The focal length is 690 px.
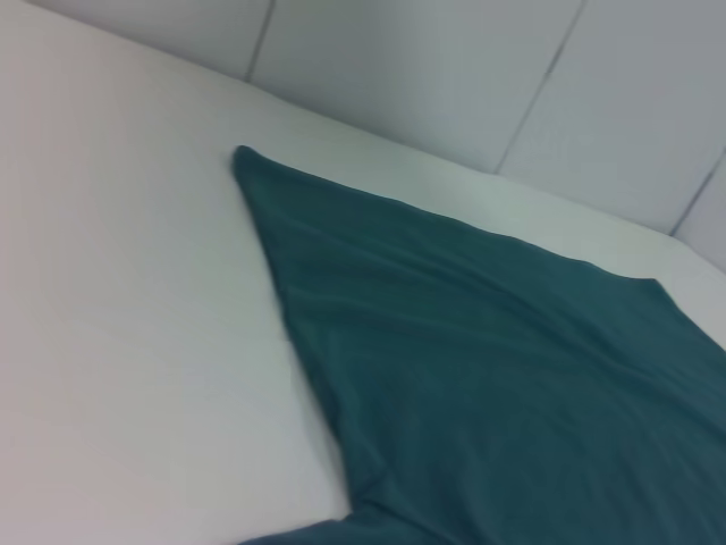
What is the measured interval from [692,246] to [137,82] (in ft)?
3.103

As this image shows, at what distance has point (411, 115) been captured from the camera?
0.978 metres

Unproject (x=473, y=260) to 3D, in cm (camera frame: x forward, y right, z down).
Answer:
(65.7, 11.2, -1.6)

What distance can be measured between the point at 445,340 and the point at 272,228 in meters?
0.154

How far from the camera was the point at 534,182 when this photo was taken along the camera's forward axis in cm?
108.8

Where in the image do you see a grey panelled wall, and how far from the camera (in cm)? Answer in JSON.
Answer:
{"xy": [454, 68], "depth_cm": 96.0}

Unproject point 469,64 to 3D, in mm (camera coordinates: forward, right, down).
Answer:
(963, 157, -296)

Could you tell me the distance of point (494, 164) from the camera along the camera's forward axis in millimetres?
1051

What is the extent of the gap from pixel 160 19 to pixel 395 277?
503mm

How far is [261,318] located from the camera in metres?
0.407

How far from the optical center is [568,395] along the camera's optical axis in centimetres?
48.9

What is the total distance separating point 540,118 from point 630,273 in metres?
0.289

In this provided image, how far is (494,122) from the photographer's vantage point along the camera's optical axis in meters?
1.018

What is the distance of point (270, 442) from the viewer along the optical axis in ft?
1.033

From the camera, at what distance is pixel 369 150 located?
87.5 centimetres

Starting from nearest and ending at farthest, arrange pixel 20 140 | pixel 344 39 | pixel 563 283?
pixel 20 140 < pixel 563 283 < pixel 344 39

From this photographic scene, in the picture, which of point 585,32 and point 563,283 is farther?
point 585,32

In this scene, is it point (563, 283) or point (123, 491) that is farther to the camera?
point (563, 283)
